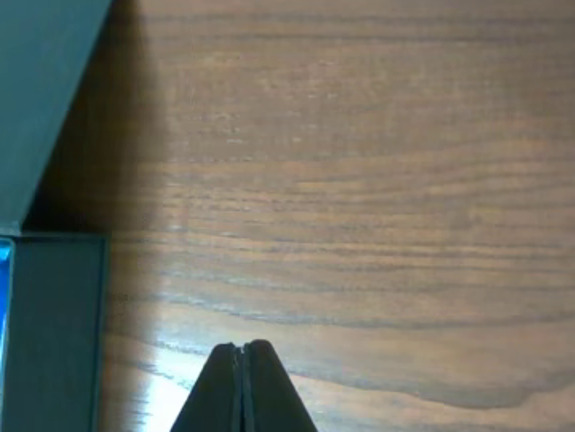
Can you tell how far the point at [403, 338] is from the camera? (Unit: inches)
10.3 in
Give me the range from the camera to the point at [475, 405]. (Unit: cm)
25.7 cm
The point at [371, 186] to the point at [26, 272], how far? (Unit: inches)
6.6 in
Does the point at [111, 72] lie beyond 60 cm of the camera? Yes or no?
No
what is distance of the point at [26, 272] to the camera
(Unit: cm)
21.5 cm
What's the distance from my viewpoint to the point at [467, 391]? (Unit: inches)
10.1 in
